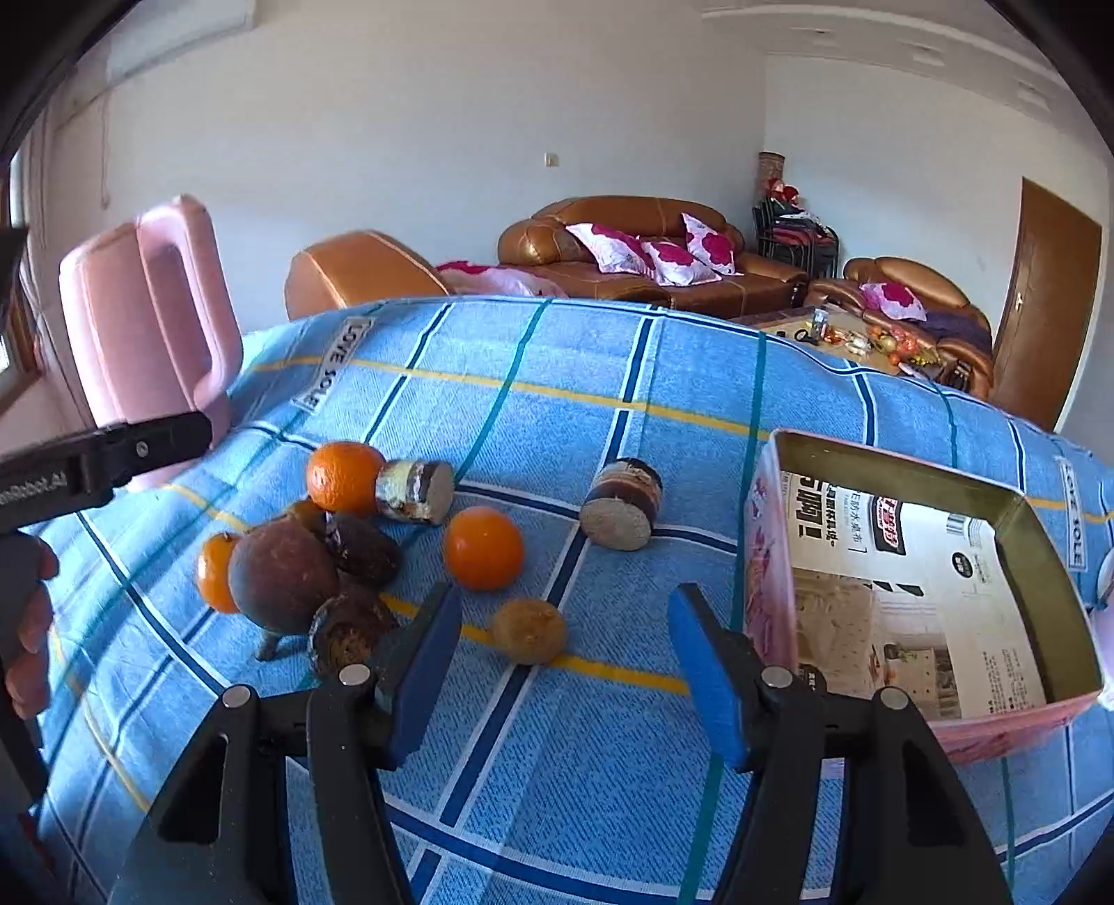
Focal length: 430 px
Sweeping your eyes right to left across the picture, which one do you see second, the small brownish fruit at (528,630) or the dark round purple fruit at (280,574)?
The dark round purple fruit.
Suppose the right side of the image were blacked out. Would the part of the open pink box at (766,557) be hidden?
Yes.
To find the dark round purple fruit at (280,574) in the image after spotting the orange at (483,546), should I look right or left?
Left.
